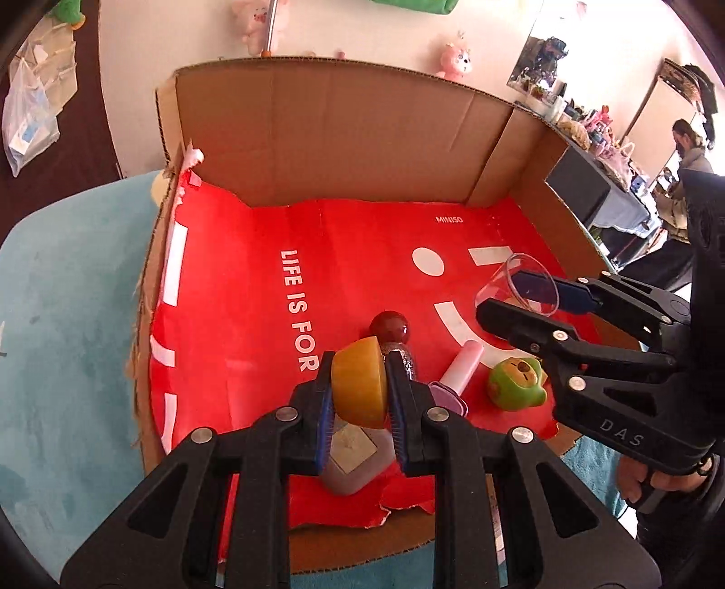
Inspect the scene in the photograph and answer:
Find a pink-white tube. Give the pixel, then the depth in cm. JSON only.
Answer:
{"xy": [460, 369], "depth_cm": 16.8}

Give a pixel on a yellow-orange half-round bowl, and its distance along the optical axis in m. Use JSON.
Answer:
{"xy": [358, 383], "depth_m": 0.094}

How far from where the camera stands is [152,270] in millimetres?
112

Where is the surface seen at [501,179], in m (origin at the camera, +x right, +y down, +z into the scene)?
(0.166, -0.129, 0.279)

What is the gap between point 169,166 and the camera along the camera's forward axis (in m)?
0.14

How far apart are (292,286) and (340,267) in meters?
0.04

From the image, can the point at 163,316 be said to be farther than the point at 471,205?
No

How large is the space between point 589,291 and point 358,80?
8.17 inches

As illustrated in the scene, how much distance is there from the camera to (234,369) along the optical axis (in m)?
0.15

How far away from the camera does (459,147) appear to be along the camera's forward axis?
0.23 m

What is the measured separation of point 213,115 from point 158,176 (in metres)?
0.16

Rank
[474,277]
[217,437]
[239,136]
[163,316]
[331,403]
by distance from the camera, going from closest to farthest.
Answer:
[217,437]
[331,403]
[163,316]
[239,136]
[474,277]

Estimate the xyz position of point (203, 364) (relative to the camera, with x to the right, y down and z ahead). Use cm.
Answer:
(-8.8, 4.2, 13.5)

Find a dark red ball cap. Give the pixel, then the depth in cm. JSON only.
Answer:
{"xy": [390, 329], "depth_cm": 17.0}

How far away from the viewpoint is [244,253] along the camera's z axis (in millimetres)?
199

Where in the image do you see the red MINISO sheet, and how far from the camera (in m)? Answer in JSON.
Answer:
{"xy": [254, 295], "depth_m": 0.186}

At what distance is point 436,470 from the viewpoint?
0.06 m

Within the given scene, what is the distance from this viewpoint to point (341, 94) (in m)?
0.17

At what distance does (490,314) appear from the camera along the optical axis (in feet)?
0.43

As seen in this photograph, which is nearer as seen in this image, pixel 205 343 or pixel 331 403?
pixel 331 403

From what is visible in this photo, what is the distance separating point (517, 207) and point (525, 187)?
2.9 cm

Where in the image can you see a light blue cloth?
[68,295]
